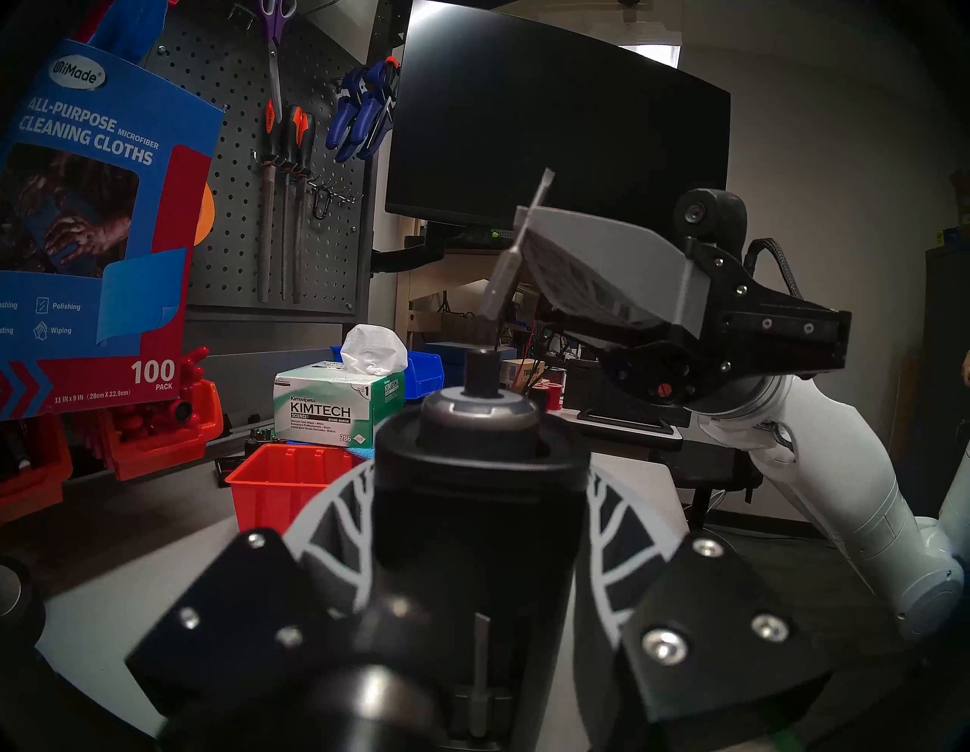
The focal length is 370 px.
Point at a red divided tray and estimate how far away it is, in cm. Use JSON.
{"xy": [274, 471], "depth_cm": 39.0}
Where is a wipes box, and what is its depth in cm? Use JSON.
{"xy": [331, 406], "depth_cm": 39.5}
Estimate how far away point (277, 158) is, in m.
0.484
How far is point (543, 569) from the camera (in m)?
0.093
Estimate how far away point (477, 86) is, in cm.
51.6
